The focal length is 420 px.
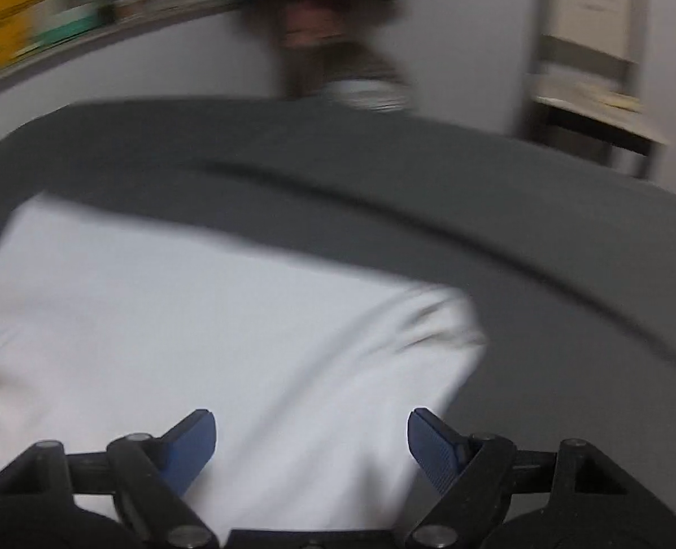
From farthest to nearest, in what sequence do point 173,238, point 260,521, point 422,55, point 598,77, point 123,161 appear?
point 422,55 > point 598,77 > point 123,161 > point 173,238 > point 260,521

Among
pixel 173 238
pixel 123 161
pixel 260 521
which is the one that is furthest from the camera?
pixel 123 161

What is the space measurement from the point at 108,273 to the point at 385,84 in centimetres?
140.3

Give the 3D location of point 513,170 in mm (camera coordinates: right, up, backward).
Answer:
(198, 121, -442)

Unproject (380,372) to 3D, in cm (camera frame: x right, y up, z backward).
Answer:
(2.5, -5.5, -23.3)

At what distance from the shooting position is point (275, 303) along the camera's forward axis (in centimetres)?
28.0

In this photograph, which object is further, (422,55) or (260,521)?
(422,55)

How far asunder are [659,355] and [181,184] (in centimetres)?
46.0

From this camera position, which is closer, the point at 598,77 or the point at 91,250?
the point at 91,250

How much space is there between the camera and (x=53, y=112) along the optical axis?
719 millimetres

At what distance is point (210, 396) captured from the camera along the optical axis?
224 millimetres

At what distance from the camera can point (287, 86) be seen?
1638 mm

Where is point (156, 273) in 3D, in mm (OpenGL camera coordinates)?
(-140, 3, -306)

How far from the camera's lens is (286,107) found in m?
0.58

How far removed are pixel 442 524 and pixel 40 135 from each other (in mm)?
846

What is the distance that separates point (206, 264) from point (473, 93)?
147.5 cm

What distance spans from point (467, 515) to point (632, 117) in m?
1.37

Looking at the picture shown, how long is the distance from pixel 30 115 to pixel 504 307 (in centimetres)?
94.9

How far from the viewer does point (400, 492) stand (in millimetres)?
183

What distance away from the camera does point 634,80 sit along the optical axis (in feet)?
3.62

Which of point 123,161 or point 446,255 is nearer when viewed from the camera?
point 446,255

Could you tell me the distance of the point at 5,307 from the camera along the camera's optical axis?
0.28m

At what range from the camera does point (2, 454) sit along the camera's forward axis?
0.605 feet
